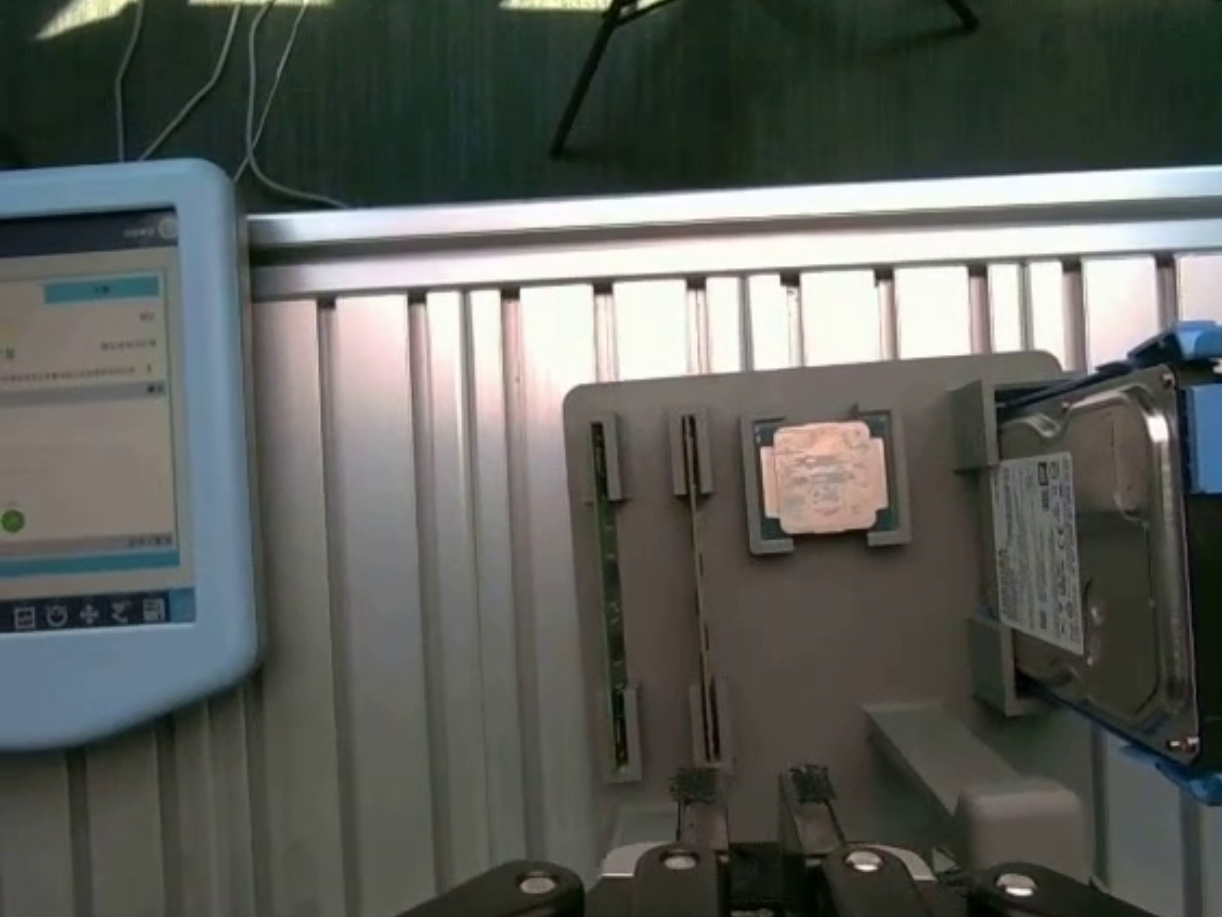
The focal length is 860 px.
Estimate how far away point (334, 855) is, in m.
0.363
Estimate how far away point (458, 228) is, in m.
0.365
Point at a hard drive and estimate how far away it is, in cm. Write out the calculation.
Location: (1129, 571)
Endpoints: (1117, 376), (1141, 744)
Size in pixels = √((1141 - 1117)² + (744 - 376)²) = 369 px
Real size ≈ 10.1 cm
Depth = focal length · real size / size in pixels = 860 · 10.1 / 369 = 23.5 cm
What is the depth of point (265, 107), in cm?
121.5
